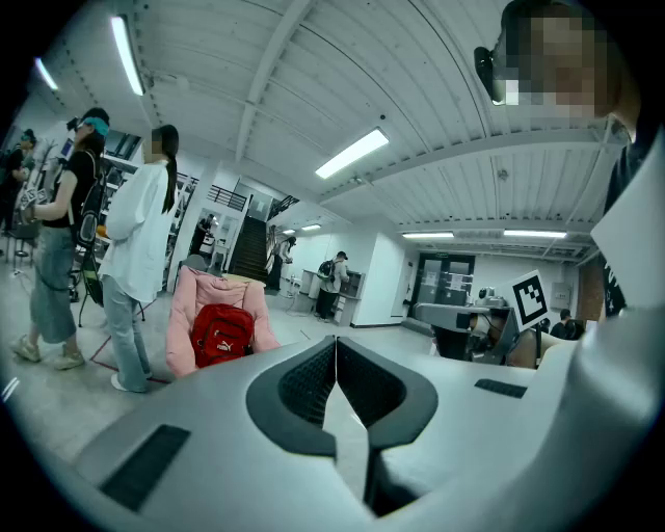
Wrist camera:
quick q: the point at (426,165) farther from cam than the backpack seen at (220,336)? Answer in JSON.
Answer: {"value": true}
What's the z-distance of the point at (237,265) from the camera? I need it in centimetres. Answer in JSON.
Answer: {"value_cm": 472.0}
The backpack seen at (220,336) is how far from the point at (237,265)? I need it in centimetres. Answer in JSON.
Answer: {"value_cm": 473.9}
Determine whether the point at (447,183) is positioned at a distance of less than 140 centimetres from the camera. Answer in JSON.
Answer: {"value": false}
